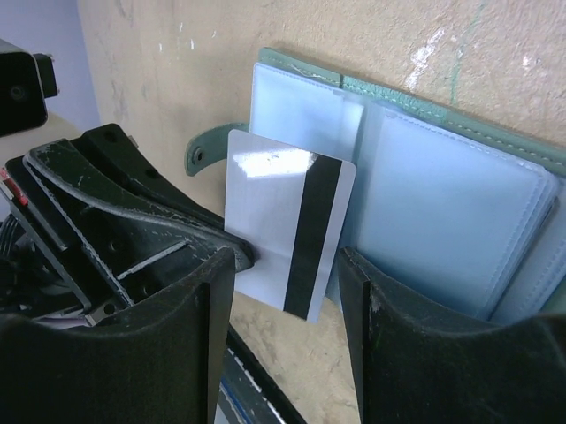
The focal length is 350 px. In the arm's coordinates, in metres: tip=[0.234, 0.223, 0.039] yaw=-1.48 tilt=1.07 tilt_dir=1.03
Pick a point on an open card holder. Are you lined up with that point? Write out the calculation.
Open card holder: at (442, 203)
Going straight down, the gripper lands at: (294, 251)
Offset right in the picture ~ 0.058 m
Offset up in the picture ~ 0.035 m
Picture right, in the arm's axes = (cos(yaw), sin(yaw)) = (cos(-1.48), sin(-1.48)) = (0.091, -0.996)
Picture up, in the arm's axes = (-sin(yaw), cos(yaw)) = (0.996, 0.091)
Move = offset right * picture right + offset up * picture up = 0.058 * (0.091, -0.996) + 0.035 * (0.996, 0.091) = (0.040, -0.055) m
New position = tip + move = (0.234, 0.223) + (0.040, -0.055) = (0.274, 0.168) m
Distance to move = sqrt(0.040**2 + (-0.055)**2) = 0.068 m
Lined up (within 0.02 m)? 0.068 >= 0.02, so no
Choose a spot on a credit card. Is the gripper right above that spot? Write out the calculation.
Credit card: at (274, 203)
Going straight down, the gripper lands at: (294, 251)
Offset right in the picture ~ -0.007 m
Offset up in the picture ~ 0.021 m
Picture right, in the arm's axes = (cos(yaw), sin(yaw)) = (cos(-1.48), sin(-1.48)) = (0.091, -0.996)
Picture up, in the arm's axes = (-sin(yaw), cos(yaw)) = (0.996, 0.091)
Move = offset right * picture right + offset up * picture up = -0.007 * (0.091, -0.996) + 0.021 * (0.996, 0.091) = (0.020, 0.009) m
New position = tip + move = (0.234, 0.223) + (0.020, 0.009) = (0.254, 0.232) m
Distance to move = sqrt(0.020**2 + 0.009**2) = 0.022 m
Lined up (within 0.02 m)? 0.022 >= 0.02, so no
